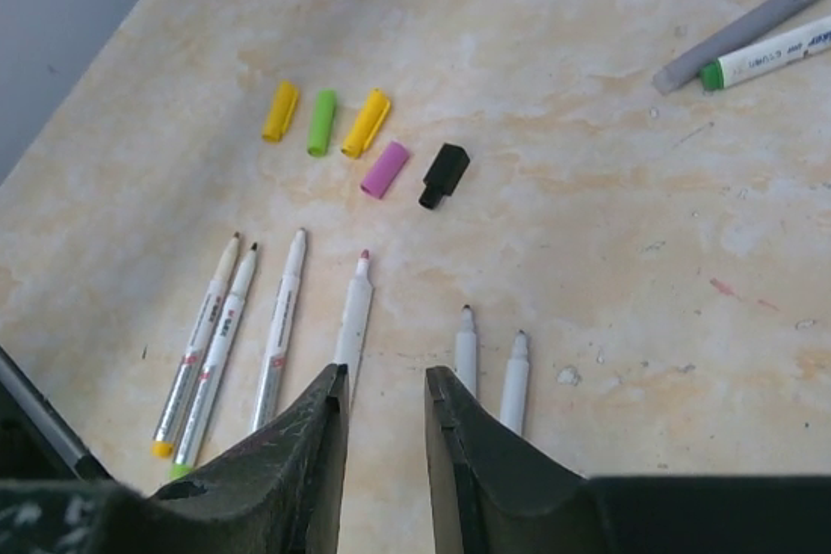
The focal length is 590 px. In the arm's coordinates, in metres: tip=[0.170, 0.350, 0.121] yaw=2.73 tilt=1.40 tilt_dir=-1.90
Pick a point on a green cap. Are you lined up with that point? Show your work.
Green cap: pixel (324, 112)
Spot straight below the gripper: (505, 479)
Offset right in the image: about -0.085 m
Offset up in the image: about 0.218 m
Image right, in the arm's axes = (cos(yaw), sin(yaw)) = (cos(2.73), sin(2.73)) = (-0.916, 0.400)
Image up, in the arm's axes = (-sin(yaw), cos(yaw)) = (-0.400, -0.916)
Move = offset right * image right + offset up * image up = -0.085 * (-0.916, 0.400) + 0.218 * (-0.400, -0.916) = (-0.009, -0.234) m
Target = tip + move = (0.170, 0.350) + (-0.009, -0.234) = (0.161, 0.116) m
Distance to move = sqrt((-0.009)^2 + (-0.234)^2) = 0.234 m
Lined up (within 0.02 m)? 0.234 >= 0.02, so no
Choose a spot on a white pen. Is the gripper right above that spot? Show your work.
White pen: pixel (169, 421)
Spot straight below the gripper: (505, 479)
Offset right in the image: about -0.172 m
Offset up in the image: about 0.043 m
Image right, in the arm's axes = (cos(yaw), sin(yaw)) = (cos(2.73), sin(2.73)) = (-0.916, 0.400)
Image up, in the arm's axes = (-sin(yaw), cos(yaw)) = (-0.400, -0.916)
Move = offset right * image right + offset up * image up = -0.172 * (-0.916, 0.400) + 0.043 * (-0.400, -0.916) = (0.140, -0.108) m
Target = tip + move = (0.170, 0.350) + (0.140, -0.108) = (0.310, 0.242) m
Distance to move = sqrt(0.140^2 + (-0.108)^2) = 0.177 m
Lined up (within 0.02 m)? 0.177 >= 0.02, so no
